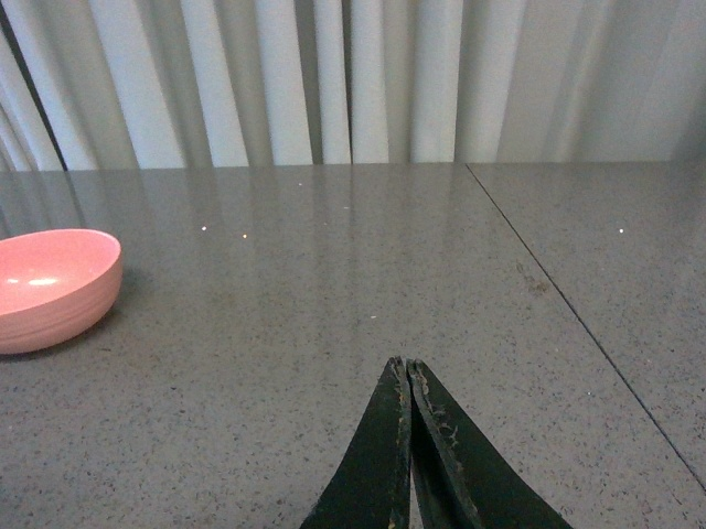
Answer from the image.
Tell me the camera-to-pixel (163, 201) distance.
The depth is 60.9 centimetres.
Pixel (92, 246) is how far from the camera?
Maybe 39.0 centimetres.
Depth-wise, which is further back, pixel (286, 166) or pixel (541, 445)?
Pixel (286, 166) is the more distant one.
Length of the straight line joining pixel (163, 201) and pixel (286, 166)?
Roughly 20.5 centimetres in a straight line.
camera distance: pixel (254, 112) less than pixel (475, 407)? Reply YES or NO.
NO
